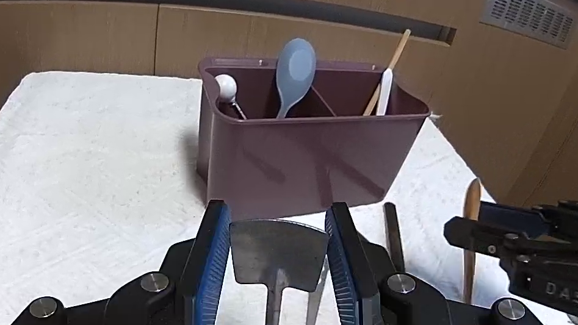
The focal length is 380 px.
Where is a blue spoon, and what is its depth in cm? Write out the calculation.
Location: (294, 74)
Opposite edges: (296, 38), (296, 104)
Apparent size = 104 − 38 = 66 px
Actual size ≈ 5.8 cm
Depth = focal length × actual size ÷ apparent size = 380 × 5.8 ÷ 66 = 33.4 cm
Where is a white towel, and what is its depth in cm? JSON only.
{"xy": [61, 188], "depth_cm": 28.2}
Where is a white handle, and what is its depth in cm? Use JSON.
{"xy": [384, 89], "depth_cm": 34.9}
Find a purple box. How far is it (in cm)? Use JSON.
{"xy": [299, 151], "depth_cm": 27.2}
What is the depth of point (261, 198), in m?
0.291
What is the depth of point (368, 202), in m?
0.345
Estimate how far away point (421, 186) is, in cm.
38.3
